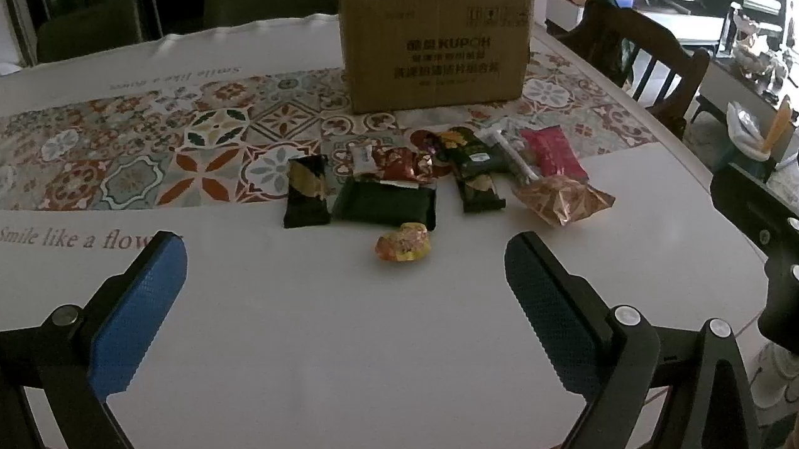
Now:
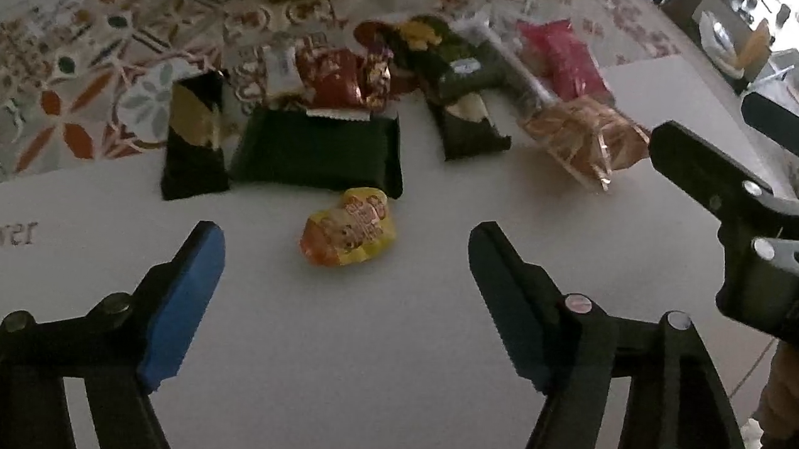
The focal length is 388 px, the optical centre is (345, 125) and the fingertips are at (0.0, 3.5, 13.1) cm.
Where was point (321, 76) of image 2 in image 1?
[389, 163]
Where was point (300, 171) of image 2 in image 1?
[375, 213]
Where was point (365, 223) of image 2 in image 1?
[413, 239]
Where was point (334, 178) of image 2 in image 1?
[395, 218]
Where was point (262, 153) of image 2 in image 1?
[352, 204]
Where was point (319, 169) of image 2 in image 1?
[387, 213]
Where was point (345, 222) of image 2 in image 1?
[401, 237]
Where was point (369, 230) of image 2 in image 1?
[415, 243]
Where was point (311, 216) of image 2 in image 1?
[381, 236]
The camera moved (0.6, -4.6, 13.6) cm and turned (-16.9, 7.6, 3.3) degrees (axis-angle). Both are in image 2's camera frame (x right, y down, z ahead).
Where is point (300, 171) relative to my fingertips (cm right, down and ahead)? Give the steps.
Match in image 1: (375, 213)
Lens distortion: small
Without the rotation = (375, 213) rotated by (16.9, -7.6, -3.3) degrees = (325, 97)
Disparity in y = 97 - 171 = -74 px
Pixels from centre = 97 - 125 = -28 px
Depth = (focal length · move down - pixels from centre · move ahead) / disparity = (388 · (-4.6) - (-28) · 13.6) / (-74) = (-1784.8 - (-380.8)) / (-74) = -1404 / (-74) = 19.0 cm
Right of the camera = (x - centre x) · depth / focal length = (300 - 345) · 19.0 / 388 = -2.2 cm
Down from the camera = (y - centre y) · depth / focal length = (171 - 125) · 19.0 / 388 = 2.3 cm
Offset = (right, down, depth) - fingertips = (-2.2, 2.3, 19.0) - (0.0, 3.5, 13.1) = (-2.2, -1.2, 5.9) cm
Between the fingers? no
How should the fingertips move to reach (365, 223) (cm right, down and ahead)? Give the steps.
Match in image 1: (413, 239)
Lens distortion: small
Without the rotation = (413, 239) rotated by (16.9, -7.6, -3.3) degrees = (362, 118)
Disparity in y = 118 - 223 = -105 px
Pixels from centre = 118 - 125 = -7 px
Depth = (focal length · move down - pixels from centre · move ahead) / disparity = (388 · (-4.6) - (-7) · 13.6) / (-105) = (-1784.8 - (-95.2)) / (-105) = -1689.6 / (-105) = 16.1 cm
Right of the camera ≈ 0.8 cm
Down from the camera ≈ 4.2 cm
Offset = (right, down, depth) - fingertips = (0.8, 4.2, 16.1) - (0.0, 3.5, 13.1) = (0.8, 0.7, 3.0) cm
Between the fingers? no
